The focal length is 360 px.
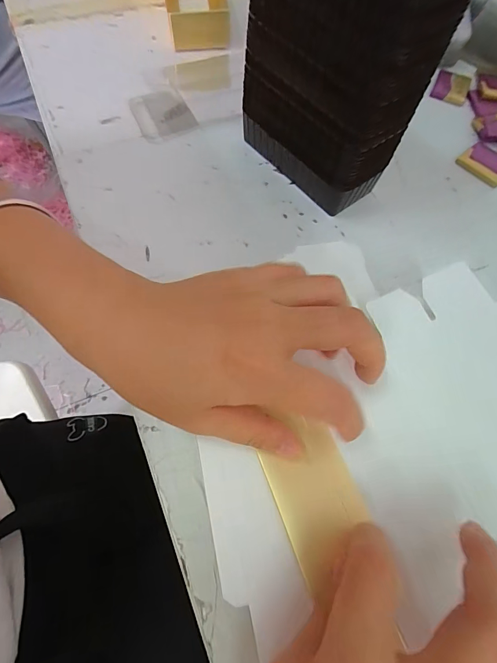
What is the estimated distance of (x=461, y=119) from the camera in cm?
33.0

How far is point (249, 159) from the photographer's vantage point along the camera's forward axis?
0.977ft

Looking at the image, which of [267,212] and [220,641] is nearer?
[220,641]

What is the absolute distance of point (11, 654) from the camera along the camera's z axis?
0.224m

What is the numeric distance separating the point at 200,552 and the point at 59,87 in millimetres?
383

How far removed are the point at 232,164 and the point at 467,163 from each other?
0.196 m

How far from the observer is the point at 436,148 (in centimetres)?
31.0

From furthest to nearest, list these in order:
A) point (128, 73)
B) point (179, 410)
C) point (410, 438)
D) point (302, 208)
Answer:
point (128, 73), point (302, 208), point (410, 438), point (179, 410)

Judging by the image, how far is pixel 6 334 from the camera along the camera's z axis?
1022 mm

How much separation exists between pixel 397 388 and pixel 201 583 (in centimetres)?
13.8

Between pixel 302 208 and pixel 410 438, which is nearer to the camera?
pixel 410 438

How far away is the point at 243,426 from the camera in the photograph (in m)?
0.167

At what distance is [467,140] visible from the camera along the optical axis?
31.9cm

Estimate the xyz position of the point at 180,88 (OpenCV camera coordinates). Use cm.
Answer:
(-6.3, -22.4, 33.5)

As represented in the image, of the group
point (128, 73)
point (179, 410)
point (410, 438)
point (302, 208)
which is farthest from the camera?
point (128, 73)

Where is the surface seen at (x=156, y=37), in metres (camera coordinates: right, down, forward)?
(-0.090, -0.287, 0.355)

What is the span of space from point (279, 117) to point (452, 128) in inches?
6.95

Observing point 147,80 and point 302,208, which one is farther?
point 147,80

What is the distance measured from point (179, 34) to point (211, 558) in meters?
0.423

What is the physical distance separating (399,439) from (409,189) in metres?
0.209

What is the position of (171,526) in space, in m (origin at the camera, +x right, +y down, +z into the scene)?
(-0.040, 0.101, 0.189)

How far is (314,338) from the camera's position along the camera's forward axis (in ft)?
0.480

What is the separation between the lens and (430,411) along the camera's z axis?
187mm
